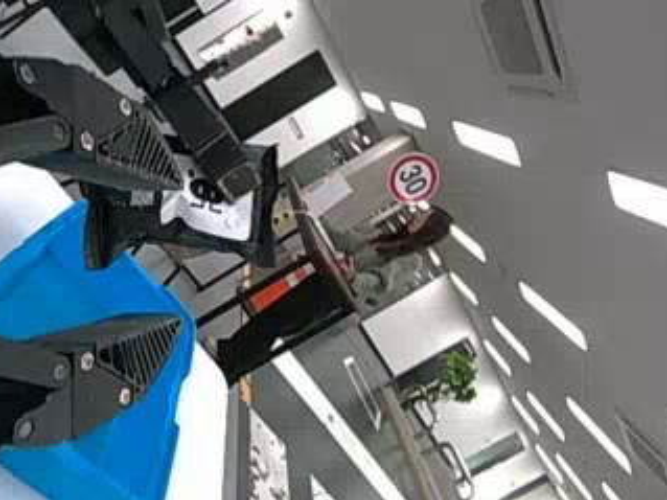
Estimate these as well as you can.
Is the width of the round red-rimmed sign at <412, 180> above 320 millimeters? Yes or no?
yes
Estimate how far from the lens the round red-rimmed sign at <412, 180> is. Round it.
400 centimeters
